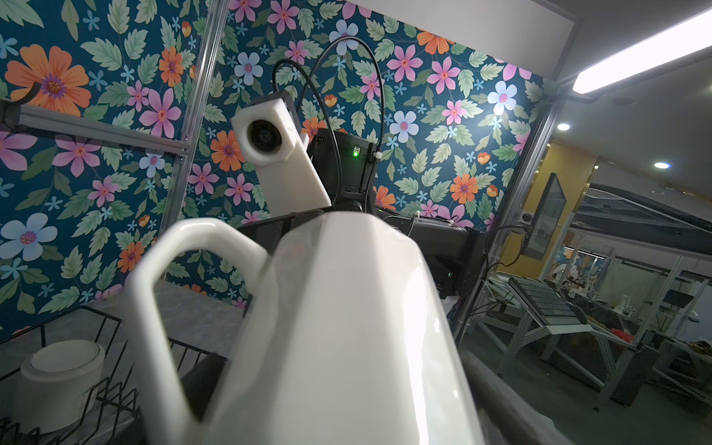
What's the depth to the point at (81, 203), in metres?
Approximately 0.539 metres
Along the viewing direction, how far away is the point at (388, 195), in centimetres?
Approximately 81.7 centimetres
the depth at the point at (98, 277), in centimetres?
Approximately 63.3 centimetres
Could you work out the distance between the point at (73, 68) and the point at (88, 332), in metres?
Approximately 0.509 metres
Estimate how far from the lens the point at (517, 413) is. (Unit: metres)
Approximately 0.066 metres
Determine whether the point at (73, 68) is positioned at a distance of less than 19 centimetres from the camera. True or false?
False
